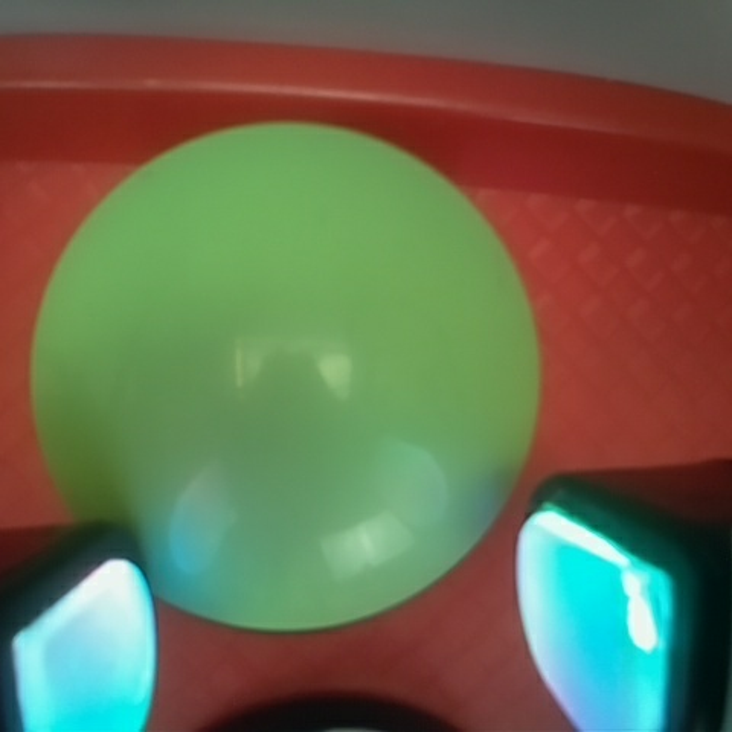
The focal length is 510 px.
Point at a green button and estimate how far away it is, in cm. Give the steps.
Position in the image: (282, 349)
Edge pixels: (106, 198), (471, 549)
Size in the image = √((471 − 106)² + (549 − 198)²) = 506 px
True size ≈ 6.9 cm
Depth = focal length × true size ÷ size in the image = 510 × 6.9 ÷ 506 = 7.0 cm
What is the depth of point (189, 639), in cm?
9.5
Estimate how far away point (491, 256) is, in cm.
7.1
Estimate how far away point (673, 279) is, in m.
0.11
